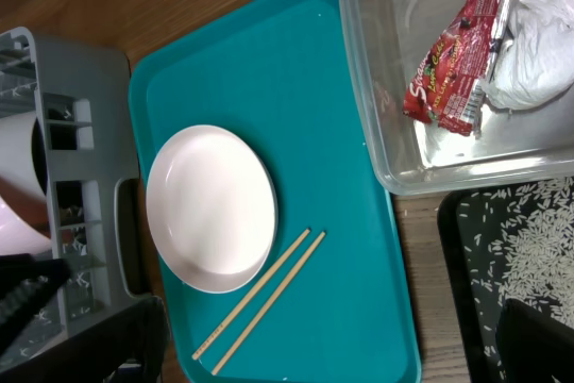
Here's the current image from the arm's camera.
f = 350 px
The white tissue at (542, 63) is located 8.9 inches from the end effector's fingertips.
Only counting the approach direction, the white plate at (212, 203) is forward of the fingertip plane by 11.3 inches.
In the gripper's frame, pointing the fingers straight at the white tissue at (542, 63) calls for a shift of 5.5 inches to the right and 2.1 inches up.
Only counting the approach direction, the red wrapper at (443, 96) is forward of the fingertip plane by 8.1 inches.
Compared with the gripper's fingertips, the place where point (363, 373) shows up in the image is lower.
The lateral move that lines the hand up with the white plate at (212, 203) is 5.6 inches to the left.
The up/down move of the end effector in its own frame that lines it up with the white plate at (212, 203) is 4.4 inches down.
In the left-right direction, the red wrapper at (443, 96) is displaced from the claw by 3.4 inches to the right.
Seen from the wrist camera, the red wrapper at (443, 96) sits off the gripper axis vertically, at 1.0 inches up.
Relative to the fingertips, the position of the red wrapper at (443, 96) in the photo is higher.
